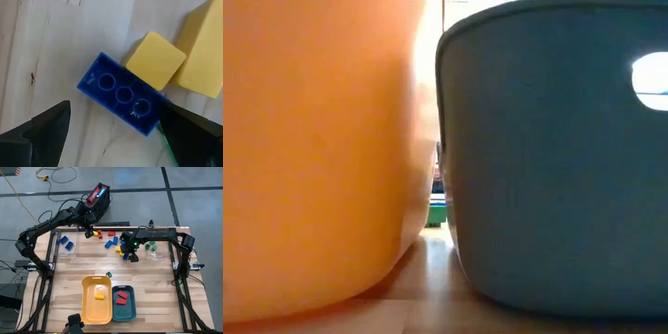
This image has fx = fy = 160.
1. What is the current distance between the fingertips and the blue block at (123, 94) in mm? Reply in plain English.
12 mm in a straight line.
